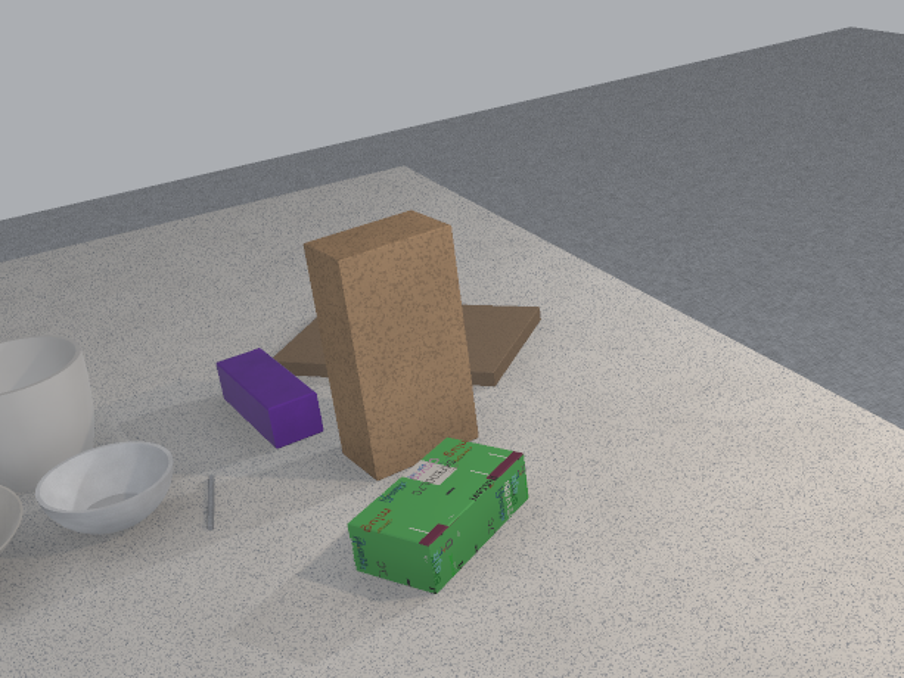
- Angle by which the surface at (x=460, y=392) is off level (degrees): 90°
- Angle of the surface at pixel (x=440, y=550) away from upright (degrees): 0°
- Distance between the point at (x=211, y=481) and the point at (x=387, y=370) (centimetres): 15.7 centimeters
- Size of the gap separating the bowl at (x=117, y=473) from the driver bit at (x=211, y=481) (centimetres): 2.7 centimeters
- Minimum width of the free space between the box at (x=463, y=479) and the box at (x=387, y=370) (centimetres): 3.7 centimeters
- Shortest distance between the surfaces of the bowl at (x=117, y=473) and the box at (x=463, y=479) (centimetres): 15.3 centimeters
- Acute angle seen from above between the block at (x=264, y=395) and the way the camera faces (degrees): 28°
